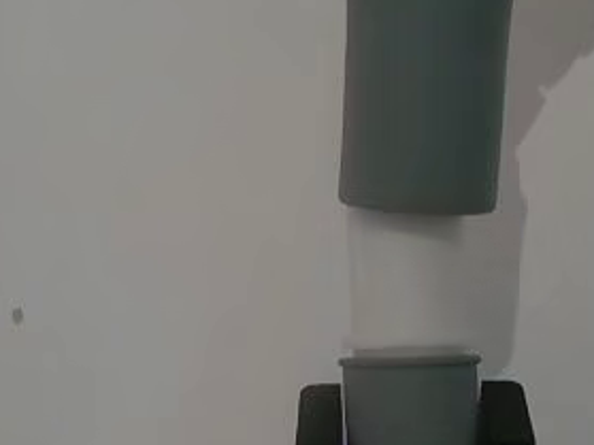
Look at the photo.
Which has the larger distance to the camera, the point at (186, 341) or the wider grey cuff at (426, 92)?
The point at (186, 341)
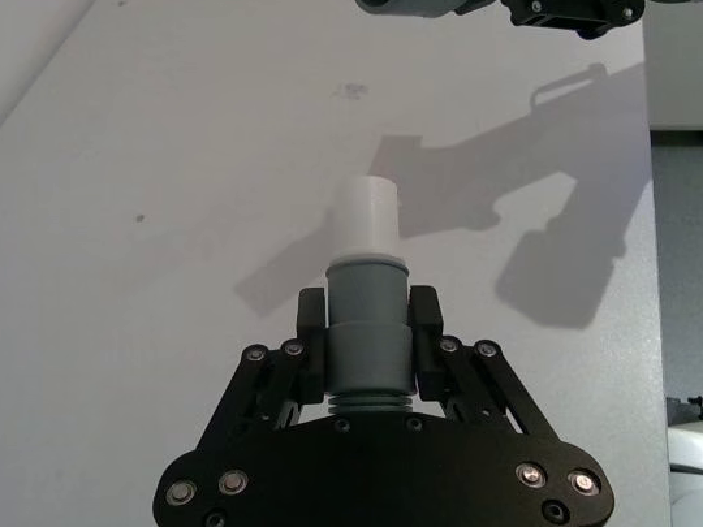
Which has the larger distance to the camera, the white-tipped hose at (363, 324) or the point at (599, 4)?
The point at (599, 4)
